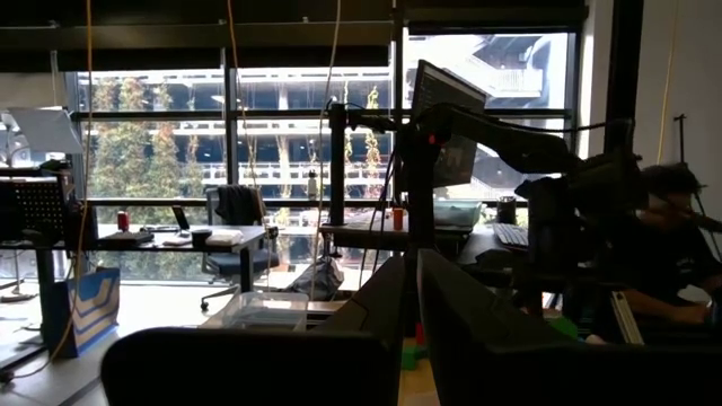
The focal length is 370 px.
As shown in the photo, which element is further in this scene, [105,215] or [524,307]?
[105,215]

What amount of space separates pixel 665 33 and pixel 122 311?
15.170 feet

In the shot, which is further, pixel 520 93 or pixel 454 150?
pixel 520 93

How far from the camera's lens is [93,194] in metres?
3.39

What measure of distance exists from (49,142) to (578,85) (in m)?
4.50

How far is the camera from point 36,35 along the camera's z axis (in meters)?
2.97

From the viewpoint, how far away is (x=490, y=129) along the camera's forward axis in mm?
560

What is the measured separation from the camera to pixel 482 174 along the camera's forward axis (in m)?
3.16

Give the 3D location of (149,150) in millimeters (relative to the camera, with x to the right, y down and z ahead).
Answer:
(-1980, -516, 3340)

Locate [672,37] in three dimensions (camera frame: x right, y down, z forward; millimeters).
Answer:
(2216, -1213, 2599)

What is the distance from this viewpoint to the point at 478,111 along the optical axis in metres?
1.36

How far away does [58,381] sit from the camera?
2.06m

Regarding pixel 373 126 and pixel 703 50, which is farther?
pixel 703 50

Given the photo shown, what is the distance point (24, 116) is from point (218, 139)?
151.2 centimetres

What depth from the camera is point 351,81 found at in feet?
10.89

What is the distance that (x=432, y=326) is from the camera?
86mm

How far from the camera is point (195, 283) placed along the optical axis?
335.6cm

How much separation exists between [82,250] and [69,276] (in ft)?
2.06

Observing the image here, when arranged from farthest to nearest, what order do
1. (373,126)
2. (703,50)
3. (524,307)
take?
(703,50) → (373,126) → (524,307)

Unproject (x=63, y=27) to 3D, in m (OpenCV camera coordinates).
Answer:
(-2.463, -1.466, 2.961)

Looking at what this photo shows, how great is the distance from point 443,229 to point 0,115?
3.89 meters

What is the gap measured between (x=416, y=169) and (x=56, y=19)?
375.5cm

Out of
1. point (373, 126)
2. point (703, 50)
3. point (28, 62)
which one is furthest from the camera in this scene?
point (28, 62)
